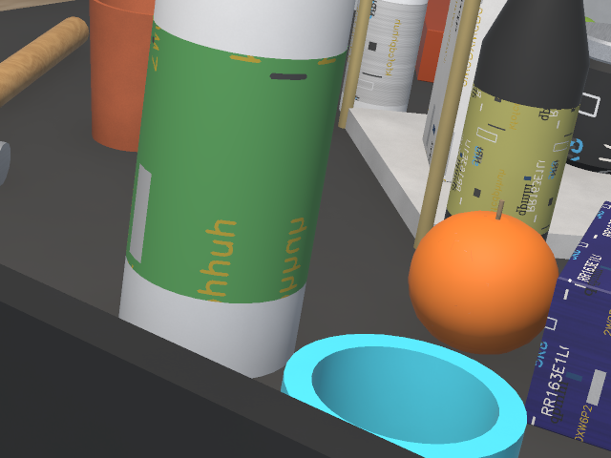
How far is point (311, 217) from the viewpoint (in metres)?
0.595

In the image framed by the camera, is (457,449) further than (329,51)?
No

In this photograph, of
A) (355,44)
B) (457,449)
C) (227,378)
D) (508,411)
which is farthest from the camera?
(355,44)

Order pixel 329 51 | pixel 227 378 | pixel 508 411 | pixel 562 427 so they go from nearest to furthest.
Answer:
pixel 227 378 < pixel 508 411 < pixel 329 51 < pixel 562 427

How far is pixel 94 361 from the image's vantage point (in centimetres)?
39.3

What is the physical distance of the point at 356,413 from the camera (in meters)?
0.560

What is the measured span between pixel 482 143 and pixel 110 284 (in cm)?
21.5

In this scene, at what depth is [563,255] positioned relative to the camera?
31.87 inches

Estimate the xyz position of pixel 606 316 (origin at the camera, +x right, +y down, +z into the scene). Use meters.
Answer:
(0.134, 0.039, 0.576)

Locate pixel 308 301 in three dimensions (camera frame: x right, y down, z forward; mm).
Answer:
(2, 39, 693)

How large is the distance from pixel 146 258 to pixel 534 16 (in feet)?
0.814

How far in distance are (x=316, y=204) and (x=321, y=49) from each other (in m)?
0.079

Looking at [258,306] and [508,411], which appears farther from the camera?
[258,306]

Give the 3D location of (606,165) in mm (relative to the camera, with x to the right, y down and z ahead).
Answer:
(215, -45, 924)

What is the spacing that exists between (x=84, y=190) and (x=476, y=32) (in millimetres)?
266

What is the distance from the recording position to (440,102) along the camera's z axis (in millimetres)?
874

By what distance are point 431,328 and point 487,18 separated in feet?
0.831

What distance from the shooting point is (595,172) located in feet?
3.061

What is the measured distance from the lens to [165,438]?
385mm

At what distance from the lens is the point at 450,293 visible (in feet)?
2.072

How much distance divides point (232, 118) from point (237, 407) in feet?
0.672

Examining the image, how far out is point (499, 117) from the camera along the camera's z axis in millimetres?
698

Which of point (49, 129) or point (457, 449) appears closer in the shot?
point (457, 449)
